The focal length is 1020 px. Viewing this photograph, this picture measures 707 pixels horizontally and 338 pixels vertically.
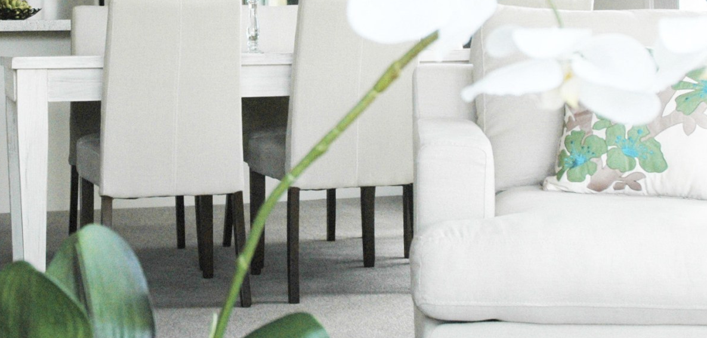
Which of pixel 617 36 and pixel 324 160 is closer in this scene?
pixel 617 36

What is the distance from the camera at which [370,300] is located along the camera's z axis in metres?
3.17

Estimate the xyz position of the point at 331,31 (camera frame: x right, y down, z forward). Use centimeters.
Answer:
(-7, -42, 309)

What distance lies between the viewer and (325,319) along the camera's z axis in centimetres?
293

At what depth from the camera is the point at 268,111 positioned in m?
4.25

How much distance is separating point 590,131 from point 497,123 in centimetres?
23

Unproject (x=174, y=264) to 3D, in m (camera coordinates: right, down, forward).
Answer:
(-0.64, 0.34, 3.66)

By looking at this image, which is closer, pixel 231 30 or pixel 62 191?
pixel 231 30

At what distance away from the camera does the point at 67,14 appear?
23.6ft

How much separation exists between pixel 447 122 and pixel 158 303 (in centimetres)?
115

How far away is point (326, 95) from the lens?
3112 millimetres

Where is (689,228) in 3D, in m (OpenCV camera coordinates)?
(0.60, 0.10, 1.94)

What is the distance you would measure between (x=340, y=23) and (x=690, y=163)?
1.13 meters

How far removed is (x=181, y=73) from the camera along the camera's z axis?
2945mm

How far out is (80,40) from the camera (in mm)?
3794

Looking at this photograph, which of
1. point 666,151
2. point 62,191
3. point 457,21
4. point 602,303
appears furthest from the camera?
point 62,191

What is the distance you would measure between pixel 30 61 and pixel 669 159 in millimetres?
1750

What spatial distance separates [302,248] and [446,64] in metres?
1.33

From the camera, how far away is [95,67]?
9.86 feet

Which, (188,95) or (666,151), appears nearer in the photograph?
(666,151)

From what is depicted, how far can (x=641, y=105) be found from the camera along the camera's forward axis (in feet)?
1.15

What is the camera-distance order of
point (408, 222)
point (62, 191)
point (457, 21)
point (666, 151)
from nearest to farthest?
point (457, 21)
point (666, 151)
point (408, 222)
point (62, 191)

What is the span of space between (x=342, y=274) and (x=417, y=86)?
3.68ft
